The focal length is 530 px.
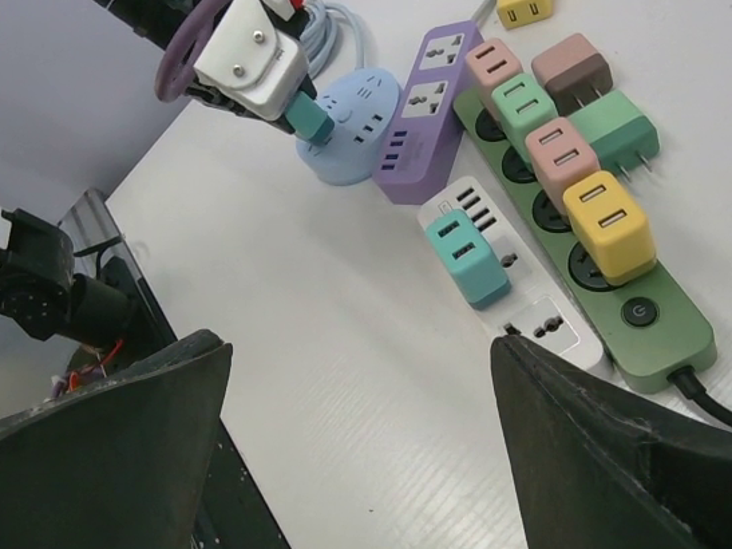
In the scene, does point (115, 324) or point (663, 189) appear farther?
point (115, 324)

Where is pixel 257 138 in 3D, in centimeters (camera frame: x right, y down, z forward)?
(-11.9, -14.9, 57.5)

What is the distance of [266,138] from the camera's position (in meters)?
0.566

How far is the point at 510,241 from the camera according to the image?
1.046ft

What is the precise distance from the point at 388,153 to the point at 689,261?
221 mm

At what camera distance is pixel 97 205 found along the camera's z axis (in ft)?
2.327

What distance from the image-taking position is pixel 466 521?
0.957 feet

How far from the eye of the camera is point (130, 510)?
0.295 ft

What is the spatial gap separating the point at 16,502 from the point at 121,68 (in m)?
0.749

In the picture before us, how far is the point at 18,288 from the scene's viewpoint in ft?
1.427

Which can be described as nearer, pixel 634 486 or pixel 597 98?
pixel 634 486

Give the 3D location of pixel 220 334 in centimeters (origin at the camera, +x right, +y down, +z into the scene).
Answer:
(-13.0, 5.3, 46.8)

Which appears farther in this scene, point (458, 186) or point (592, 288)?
point (458, 186)

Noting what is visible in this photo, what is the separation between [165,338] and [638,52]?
18.20 inches

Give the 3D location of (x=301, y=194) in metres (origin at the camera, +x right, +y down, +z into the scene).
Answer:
(-0.060, -0.074, 0.492)

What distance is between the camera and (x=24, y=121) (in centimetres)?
65.8

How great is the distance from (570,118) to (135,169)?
574mm

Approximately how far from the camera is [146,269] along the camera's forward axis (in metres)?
0.579

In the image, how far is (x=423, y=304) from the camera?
369mm

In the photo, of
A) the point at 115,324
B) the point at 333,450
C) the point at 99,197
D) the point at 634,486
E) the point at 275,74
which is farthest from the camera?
the point at 99,197

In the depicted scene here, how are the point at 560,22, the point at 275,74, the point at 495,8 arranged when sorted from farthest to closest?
the point at 495,8 → the point at 560,22 → the point at 275,74

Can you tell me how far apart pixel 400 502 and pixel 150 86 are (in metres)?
0.649

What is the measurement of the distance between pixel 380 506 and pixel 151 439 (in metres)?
0.255
